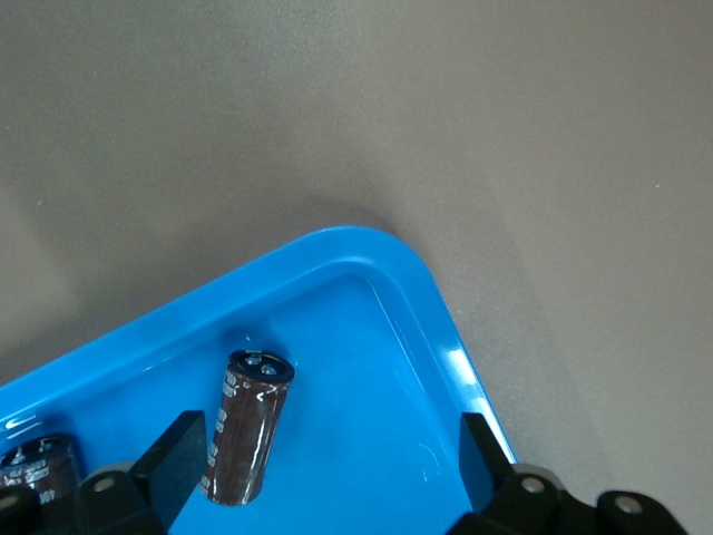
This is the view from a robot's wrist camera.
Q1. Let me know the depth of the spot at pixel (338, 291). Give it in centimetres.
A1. 19.6cm or so.

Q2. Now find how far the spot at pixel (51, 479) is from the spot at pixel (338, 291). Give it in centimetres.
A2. I get 15.0cm.

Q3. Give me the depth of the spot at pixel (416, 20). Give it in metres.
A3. The depth is 0.176m.

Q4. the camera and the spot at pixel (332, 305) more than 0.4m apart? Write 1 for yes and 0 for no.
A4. 0

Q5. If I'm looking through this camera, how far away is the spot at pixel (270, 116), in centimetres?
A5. It's 18.3cm away.

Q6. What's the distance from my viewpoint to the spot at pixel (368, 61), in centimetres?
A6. Estimated at 17.9cm.

